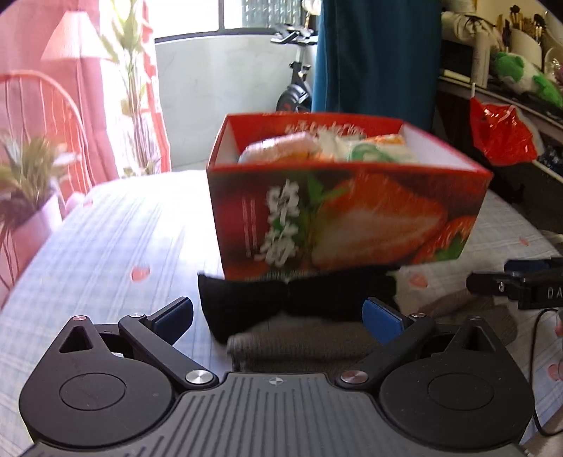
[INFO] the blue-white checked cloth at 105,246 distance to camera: 31.9 centimeters
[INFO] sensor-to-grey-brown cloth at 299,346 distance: 18.5 centimeters
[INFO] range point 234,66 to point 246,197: 196.2 centimeters
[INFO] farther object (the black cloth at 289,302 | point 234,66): point 234,66
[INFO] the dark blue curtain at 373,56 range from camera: 43.3 centimeters
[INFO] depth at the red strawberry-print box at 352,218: 23.7 centimeters
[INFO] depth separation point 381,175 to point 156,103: 60.6 centimeters
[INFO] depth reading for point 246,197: 21.5 centimeters
